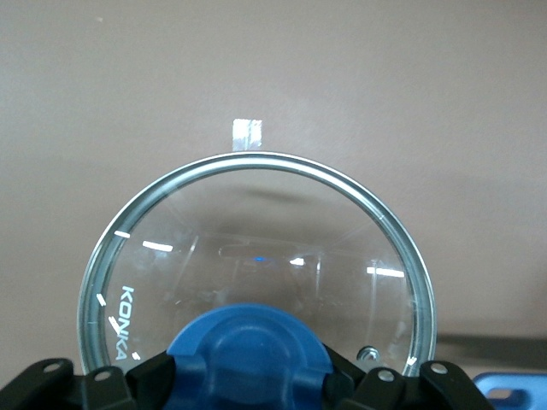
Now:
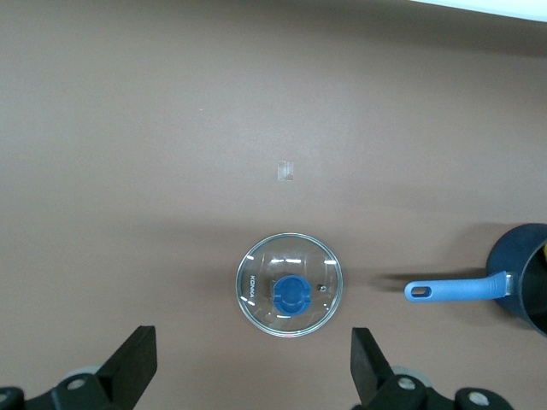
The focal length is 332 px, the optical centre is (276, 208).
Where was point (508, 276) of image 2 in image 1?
out of view
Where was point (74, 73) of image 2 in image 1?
out of view
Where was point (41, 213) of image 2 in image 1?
out of view
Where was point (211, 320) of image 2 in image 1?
hidden
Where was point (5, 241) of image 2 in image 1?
out of view
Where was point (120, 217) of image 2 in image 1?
out of view
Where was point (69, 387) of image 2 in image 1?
on the gripper
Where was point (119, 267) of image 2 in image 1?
out of view
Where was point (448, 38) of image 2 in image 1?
out of view
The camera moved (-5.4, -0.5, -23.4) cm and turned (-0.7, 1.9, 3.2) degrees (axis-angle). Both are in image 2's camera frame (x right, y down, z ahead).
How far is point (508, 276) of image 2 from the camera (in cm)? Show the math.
Same point in image 1: out of view, so can't triangulate
Estimated depth ~ 46.8 cm
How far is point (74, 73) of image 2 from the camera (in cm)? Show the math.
Same point in image 1: out of view, so can't triangulate
Estimated depth ~ 49.3 cm
